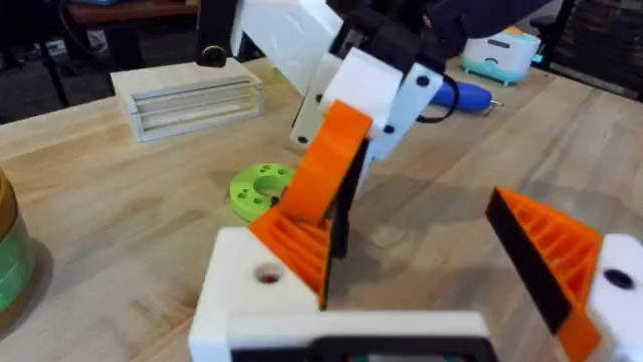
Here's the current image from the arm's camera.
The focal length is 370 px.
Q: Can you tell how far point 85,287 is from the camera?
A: 310 mm
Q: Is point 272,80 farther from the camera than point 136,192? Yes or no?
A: Yes
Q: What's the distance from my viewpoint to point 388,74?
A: 191 mm
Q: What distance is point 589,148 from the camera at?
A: 589 mm
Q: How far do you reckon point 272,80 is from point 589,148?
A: 539 mm
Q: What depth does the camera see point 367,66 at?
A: 192 mm
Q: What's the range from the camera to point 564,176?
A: 518 mm
